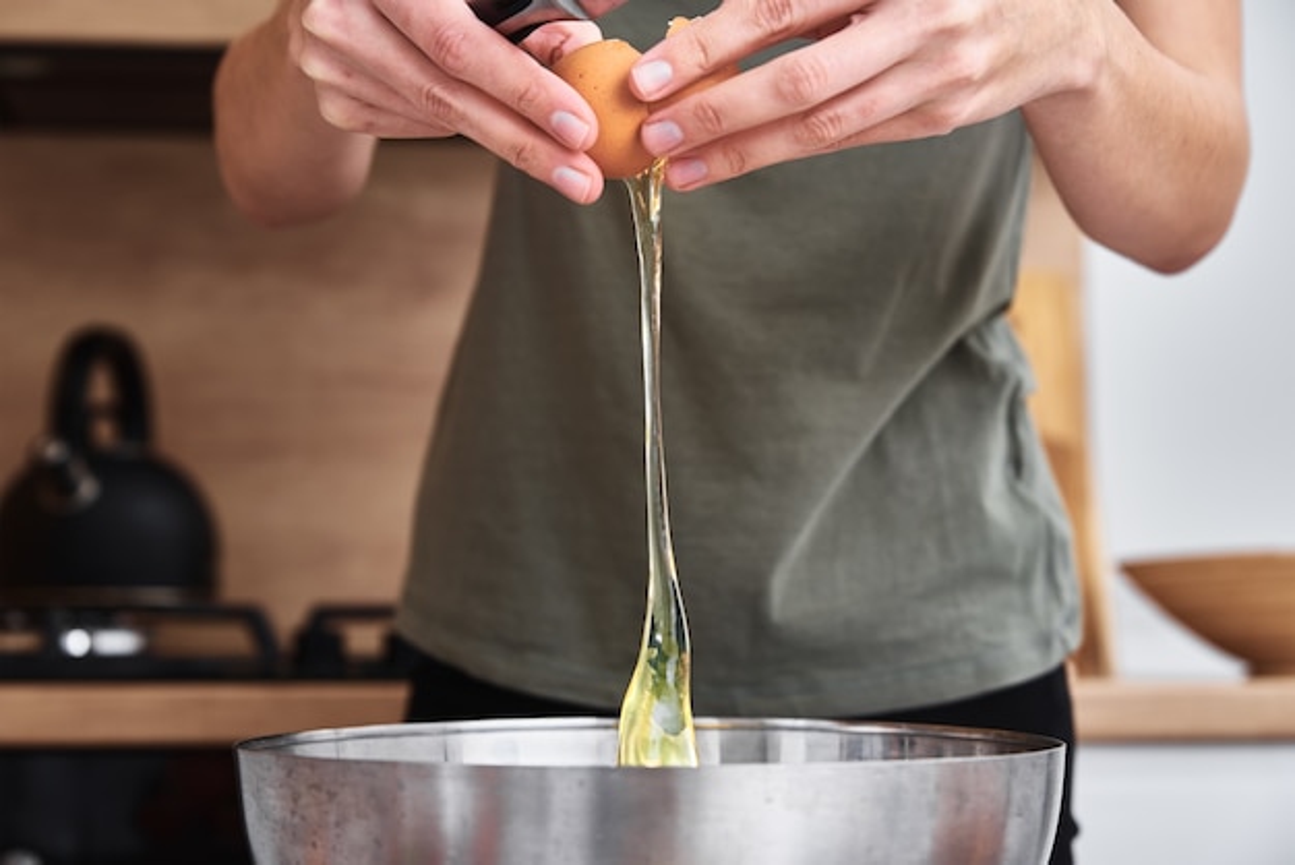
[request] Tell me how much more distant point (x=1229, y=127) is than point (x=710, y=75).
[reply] 285 millimetres
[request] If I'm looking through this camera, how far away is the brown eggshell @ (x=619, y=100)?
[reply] 961 millimetres
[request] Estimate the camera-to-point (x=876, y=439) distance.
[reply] 1291 millimetres
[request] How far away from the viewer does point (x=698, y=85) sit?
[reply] 962 millimetres
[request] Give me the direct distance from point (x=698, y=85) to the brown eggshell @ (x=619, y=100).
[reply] 27 millimetres
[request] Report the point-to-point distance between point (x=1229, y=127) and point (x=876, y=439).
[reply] 210 millimetres
